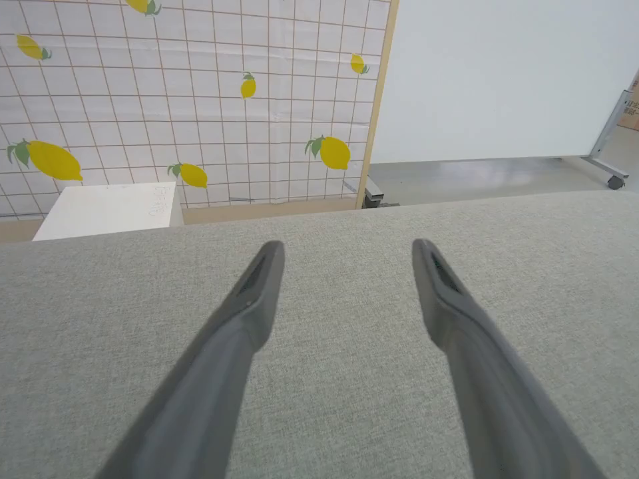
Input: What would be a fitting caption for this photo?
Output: Two dark gripper fingers reach over a bare grey surface, with a lemon-patterned partition behind it.
Input: From this vantage point, how far off is the lemon-print grid wall at pixel [110, 100]?
Output: 611 mm
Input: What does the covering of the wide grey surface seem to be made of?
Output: Woven fabric or something textured like it
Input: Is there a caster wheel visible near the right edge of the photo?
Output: Yes, there is.
Input: Depth to the surface at [479, 242], please.
Output: 298 mm
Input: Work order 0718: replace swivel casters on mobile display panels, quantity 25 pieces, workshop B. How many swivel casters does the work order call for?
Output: The work order calls for 25 pieces.
